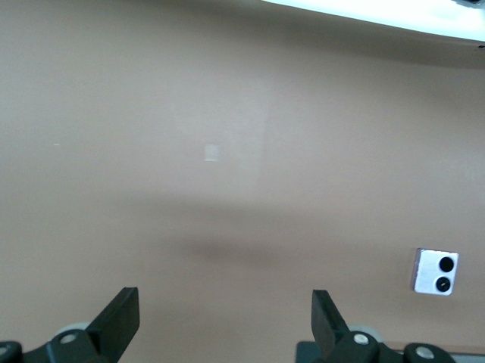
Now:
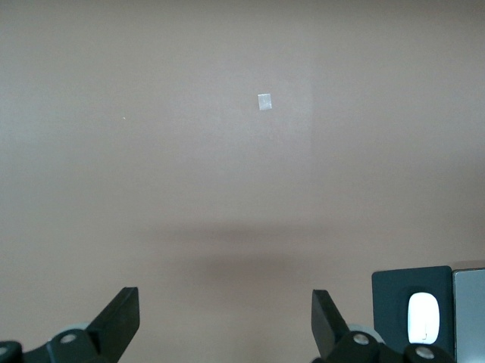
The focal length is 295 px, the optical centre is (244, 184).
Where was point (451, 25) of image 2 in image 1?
[408, 109]
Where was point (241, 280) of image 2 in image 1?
[161, 332]
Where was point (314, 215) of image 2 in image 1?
[247, 277]
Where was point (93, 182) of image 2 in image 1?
[14, 209]
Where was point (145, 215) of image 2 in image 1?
[67, 252]
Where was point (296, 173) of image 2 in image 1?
[234, 232]
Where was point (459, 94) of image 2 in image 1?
[407, 177]
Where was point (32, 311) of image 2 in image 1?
out of view
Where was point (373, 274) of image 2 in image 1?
[298, 343]
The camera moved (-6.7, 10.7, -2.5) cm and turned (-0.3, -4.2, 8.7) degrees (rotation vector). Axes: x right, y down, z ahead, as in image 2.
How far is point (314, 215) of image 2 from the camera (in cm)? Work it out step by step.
Match in image 1: (247, 277)
Lens distortion: small
Without the rotation = (247, 277) rotated by (0.3, 4.2, -8.7) degrees = (283, 273)
Shift in y = 273 − 215 = 58 px
Pixels from centre = 273 − 184 = 89 px
Depth = (focal length × move down − pixels from centre × move ahead) / shift = (295 × 10.7 − 89 × (-2.5)) / 58 = (3156.5 − (-222.5)) / 58 = 3379 / 58 = 58.3 cm
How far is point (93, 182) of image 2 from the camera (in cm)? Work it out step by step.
Match in image 1: (14, 209)
Lens distortion: small
Without the rotation = (14, 209) rotated by (0.3, 4.2, -8.7) degrees = (53, 237)
Shift in y = 237 − 182 = 55 px
Pixels from centre = 237 − 184 = 53 px
Depth = (focal length × move down − pixels from centre × move ahead) / shift = (295 × 10.7 − 53 × (-2.5)) / 55 = (3156.5 − (-132.5)) / 55 = 3289 / 55 = 59.8 cm
